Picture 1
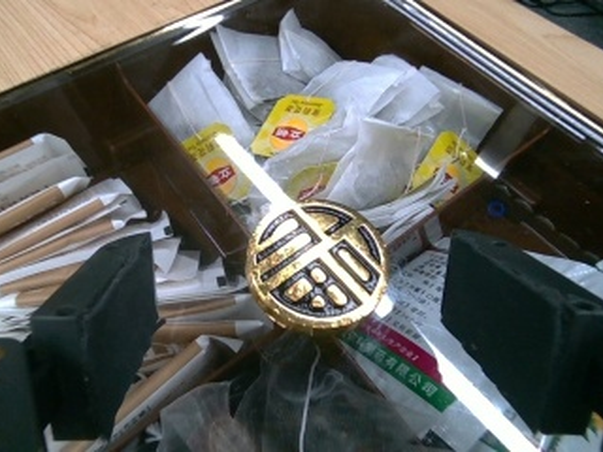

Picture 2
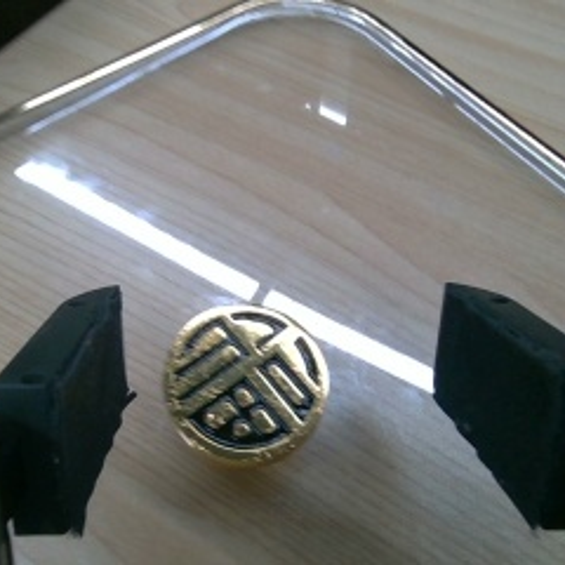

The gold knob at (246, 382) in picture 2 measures 3.3 centimeters across.
